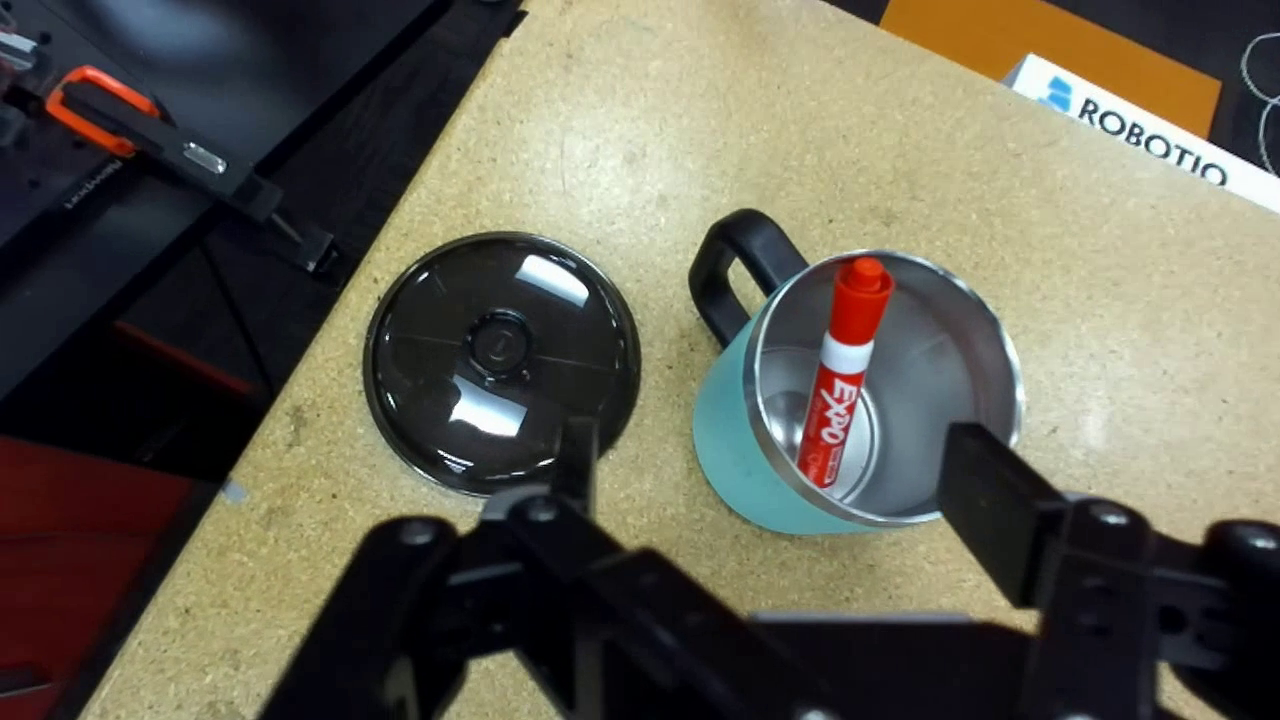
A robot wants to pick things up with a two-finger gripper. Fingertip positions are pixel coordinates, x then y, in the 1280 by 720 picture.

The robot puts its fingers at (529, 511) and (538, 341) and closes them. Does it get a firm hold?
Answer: No

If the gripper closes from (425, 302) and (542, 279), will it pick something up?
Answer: No

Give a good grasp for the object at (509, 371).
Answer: [[440, 365], [558, 336]]

